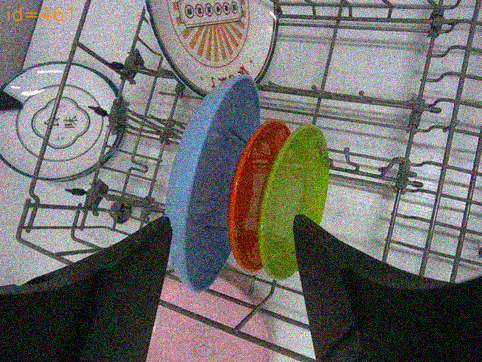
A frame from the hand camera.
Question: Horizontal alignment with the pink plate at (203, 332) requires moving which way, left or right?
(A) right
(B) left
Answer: (B) left

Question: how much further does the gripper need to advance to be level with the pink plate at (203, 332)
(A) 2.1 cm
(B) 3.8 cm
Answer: (A) 2.1 cm

